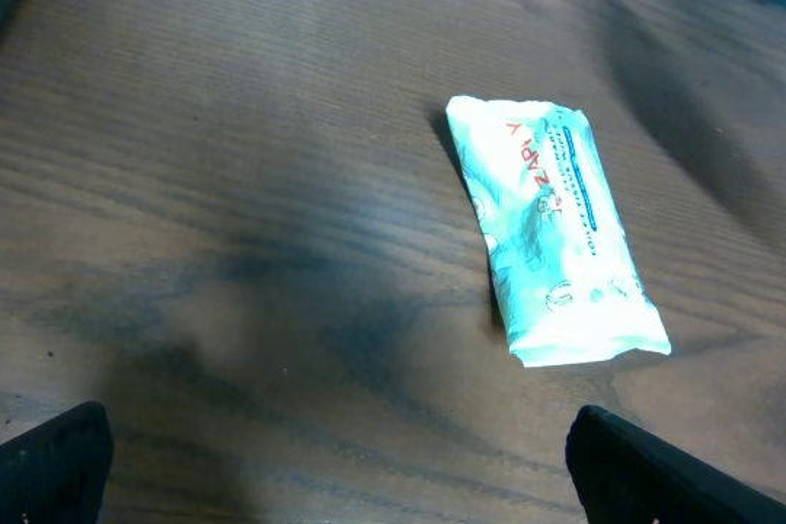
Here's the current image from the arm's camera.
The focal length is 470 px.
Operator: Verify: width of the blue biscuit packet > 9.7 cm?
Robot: no
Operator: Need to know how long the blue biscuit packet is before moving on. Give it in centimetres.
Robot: 11.3
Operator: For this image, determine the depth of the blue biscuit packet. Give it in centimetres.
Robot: 18.1
